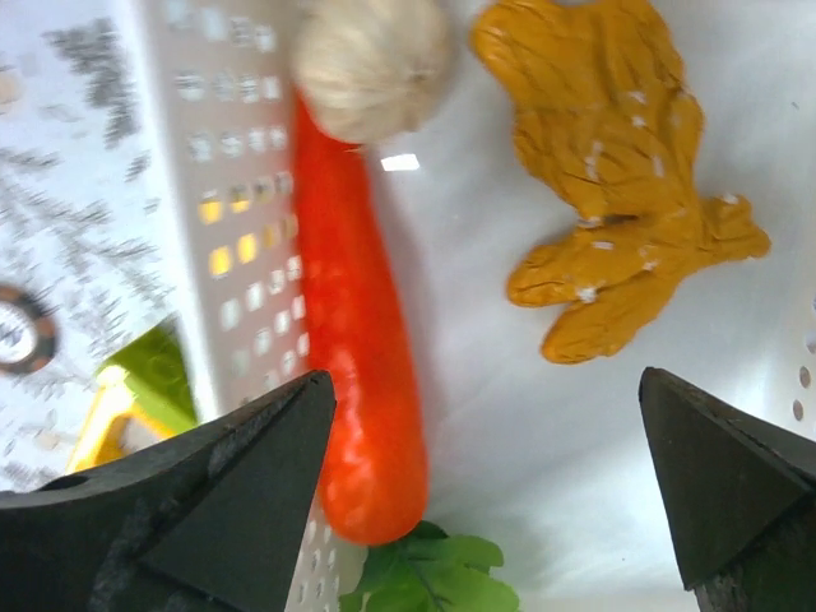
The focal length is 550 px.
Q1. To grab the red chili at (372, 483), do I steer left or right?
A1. left

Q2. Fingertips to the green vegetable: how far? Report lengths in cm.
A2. 11.7

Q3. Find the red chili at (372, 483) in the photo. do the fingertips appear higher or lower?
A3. higher

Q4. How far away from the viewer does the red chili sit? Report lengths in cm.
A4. 19.9

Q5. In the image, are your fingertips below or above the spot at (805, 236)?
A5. below

